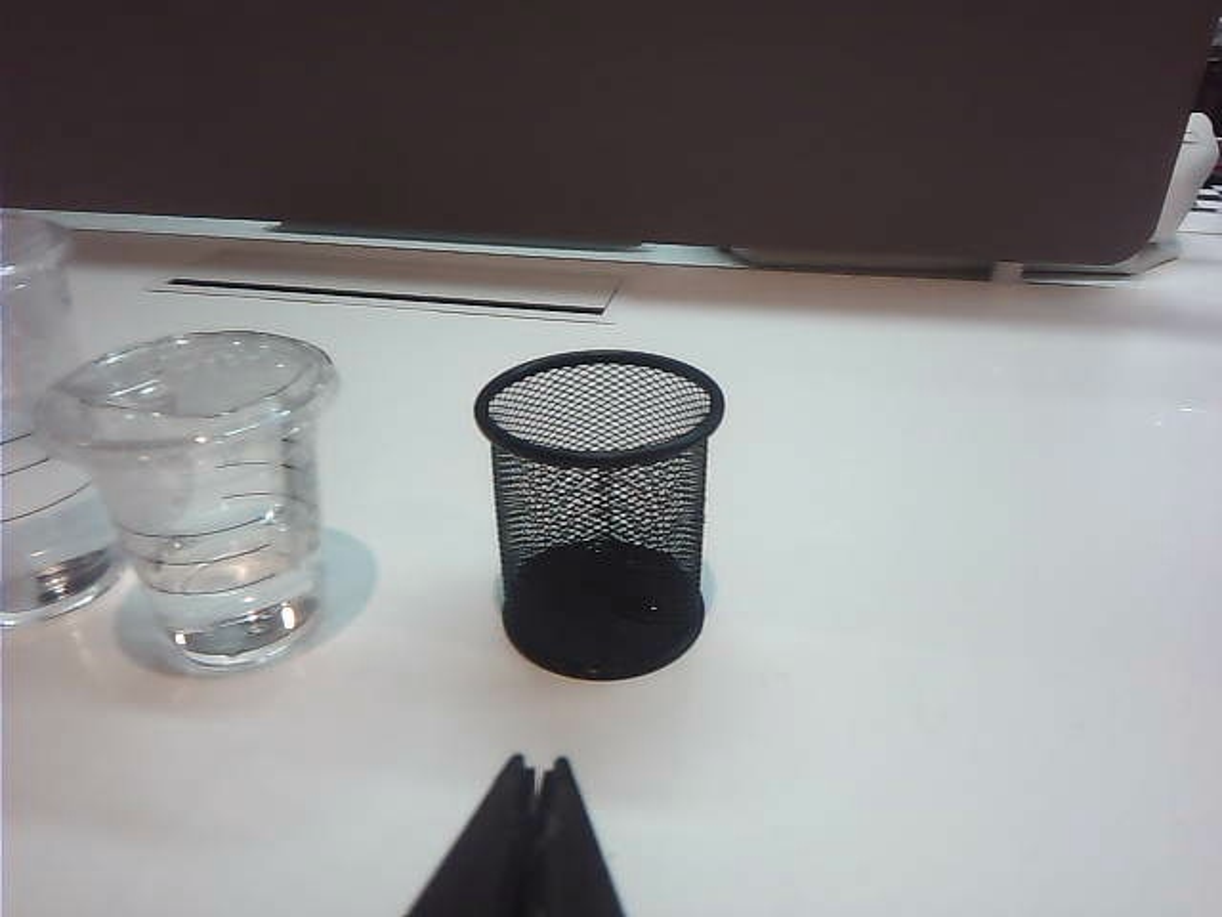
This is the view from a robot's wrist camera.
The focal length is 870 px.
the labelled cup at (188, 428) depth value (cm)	27.5
